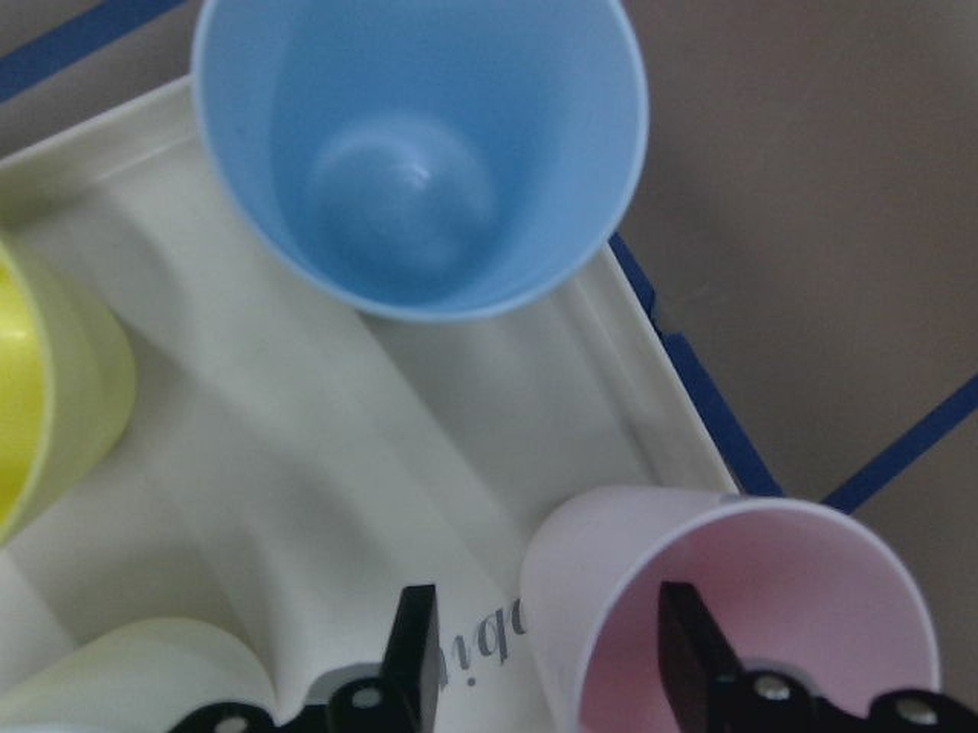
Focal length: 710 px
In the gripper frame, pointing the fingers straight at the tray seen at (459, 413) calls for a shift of 0.9 in to the left and 1.6 in up.
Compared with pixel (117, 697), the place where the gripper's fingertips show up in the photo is higher.
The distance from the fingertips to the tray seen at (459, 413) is 2.7 in.
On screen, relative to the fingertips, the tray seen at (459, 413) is higher.
